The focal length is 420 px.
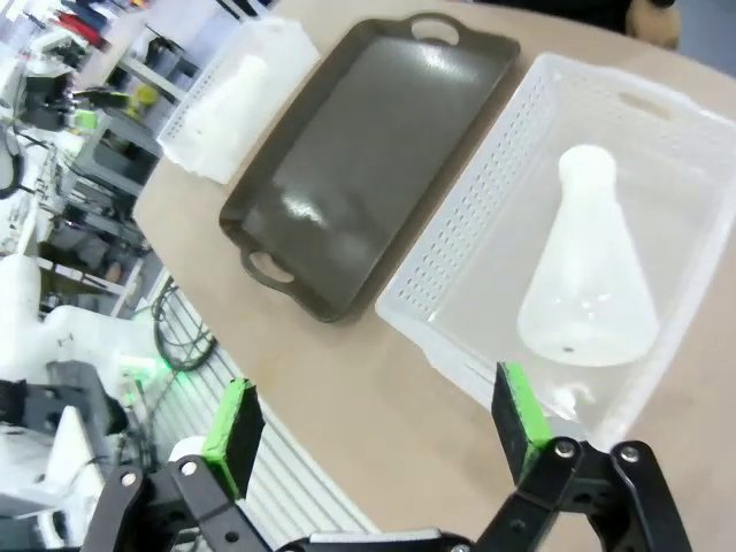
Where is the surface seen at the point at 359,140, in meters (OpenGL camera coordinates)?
(-0.012, 0.185, -0.508)

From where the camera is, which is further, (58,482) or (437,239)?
(58,482)

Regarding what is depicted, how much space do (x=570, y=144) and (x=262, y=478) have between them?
640 mm

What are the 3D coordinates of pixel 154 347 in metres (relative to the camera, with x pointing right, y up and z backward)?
(-0.478, -0.137, -0.837)

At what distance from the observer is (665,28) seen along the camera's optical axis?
0.423 metres

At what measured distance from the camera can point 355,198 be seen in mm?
484

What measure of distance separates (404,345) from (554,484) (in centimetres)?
32.6

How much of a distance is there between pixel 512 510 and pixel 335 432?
1.197 feet

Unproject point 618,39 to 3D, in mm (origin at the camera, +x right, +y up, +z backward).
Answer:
(292, 289, -363)

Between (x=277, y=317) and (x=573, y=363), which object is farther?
(x=277, y=317)

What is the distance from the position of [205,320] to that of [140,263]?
2.195 m

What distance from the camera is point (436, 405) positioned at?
372 millimetres

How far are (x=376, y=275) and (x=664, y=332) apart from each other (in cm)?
28.8

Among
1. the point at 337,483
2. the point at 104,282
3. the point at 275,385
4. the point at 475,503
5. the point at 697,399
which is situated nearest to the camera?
the point at 697,399

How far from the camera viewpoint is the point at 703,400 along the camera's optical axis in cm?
24.7

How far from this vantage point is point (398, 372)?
0.401m

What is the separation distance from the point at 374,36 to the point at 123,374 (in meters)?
0.832

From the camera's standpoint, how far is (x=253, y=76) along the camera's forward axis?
24.26 inches

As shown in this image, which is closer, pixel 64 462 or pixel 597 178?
pixel 597 178

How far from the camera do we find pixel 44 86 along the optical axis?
41.2cm

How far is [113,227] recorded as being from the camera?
2.174 meters

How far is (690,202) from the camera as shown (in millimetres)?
291

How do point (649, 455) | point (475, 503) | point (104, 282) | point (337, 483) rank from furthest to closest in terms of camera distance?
point (104, 282), point (337, 483), point (475, 503), point (649, 455)
